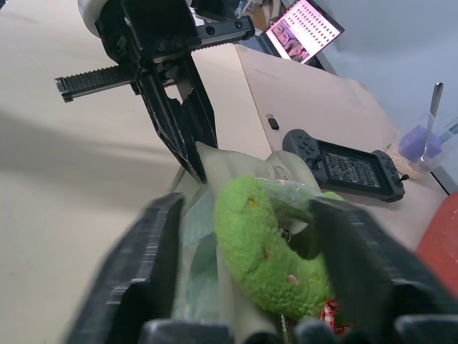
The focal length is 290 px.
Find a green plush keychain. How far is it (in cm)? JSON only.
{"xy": [290, 286], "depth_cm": 8.5}
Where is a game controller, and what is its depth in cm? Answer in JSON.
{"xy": [340, 168], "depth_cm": 41.9}
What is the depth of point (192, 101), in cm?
17.1
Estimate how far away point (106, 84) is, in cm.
16.0
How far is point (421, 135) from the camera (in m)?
0.509
